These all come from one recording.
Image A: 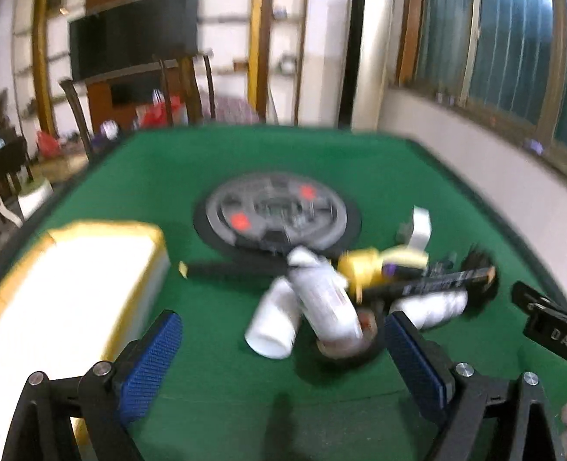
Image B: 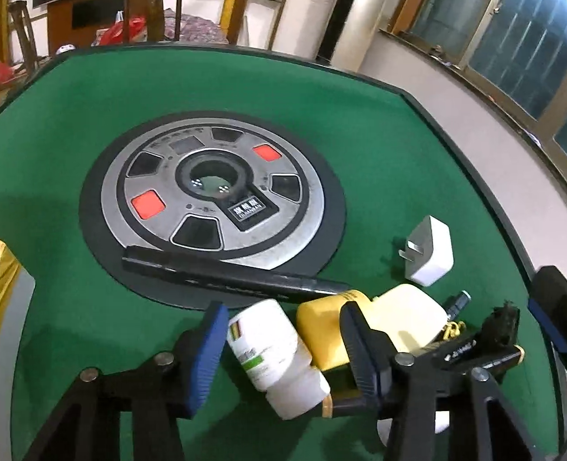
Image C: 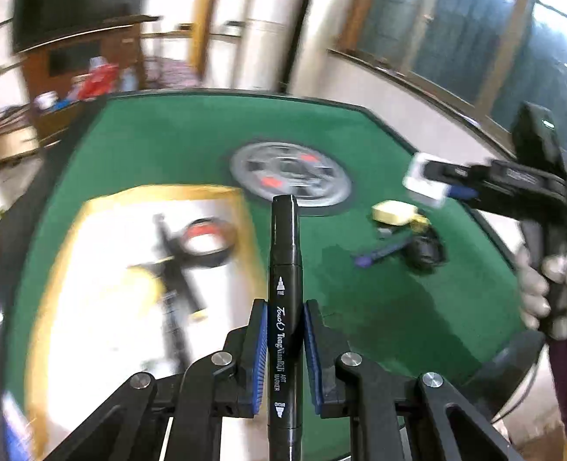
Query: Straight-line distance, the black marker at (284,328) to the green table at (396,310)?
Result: Between the black marker at (284,328) and the green table at (396,310), the distance is 0.22 m.
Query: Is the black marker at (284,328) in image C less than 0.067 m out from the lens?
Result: nope
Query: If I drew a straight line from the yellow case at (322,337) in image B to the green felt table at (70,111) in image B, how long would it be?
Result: The distance separating the yellow case at (322,337) in image B and the green felt table at (70,111) in image B is roughly 0.37 m.
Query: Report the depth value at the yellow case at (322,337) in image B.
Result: The camera is separated from the yellow case at (322,337) in image B by 0.13 m.
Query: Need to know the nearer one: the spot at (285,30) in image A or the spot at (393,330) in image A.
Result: Depth-wise, of the spot at (285,30) in image A and the spot at (393,330) in image A, the nearer is the spot at (393,330) in image A.
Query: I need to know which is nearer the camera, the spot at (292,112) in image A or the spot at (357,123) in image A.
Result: Looking at the spot at (292,112) in image A and the spot at (357,123) in image A, the camera sits closer to the spot at (357,123) in image A.
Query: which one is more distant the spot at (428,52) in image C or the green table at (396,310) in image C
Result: Of the spot at (428,52) in image C and the green table at (396,310) in image C, the more remote from the camera is the spot at (428,52) in image C.
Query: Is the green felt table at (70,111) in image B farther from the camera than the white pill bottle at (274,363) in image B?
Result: yep
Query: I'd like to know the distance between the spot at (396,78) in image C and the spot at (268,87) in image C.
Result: The straight-line distance between the spot at (396,78) in image C and the spot at (268,87) in image C is 1.24 m.
